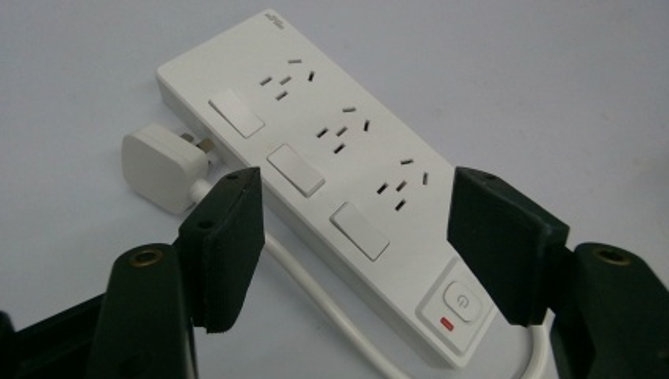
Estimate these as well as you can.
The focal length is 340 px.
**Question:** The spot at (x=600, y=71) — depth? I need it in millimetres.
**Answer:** It's roughly 300 millimetres from the lens.

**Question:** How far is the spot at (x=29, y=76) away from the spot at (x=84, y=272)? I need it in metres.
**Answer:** That's roughly 0.118 metres.

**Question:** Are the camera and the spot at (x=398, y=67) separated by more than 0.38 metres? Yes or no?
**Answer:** no

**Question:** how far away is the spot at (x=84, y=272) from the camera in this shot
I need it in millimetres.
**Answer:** Somewhere near 157 millimetres.

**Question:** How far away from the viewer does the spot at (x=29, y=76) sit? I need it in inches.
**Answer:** That's 7.4 inches.

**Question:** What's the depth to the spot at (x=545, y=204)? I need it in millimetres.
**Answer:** It's 228 millimetres away.

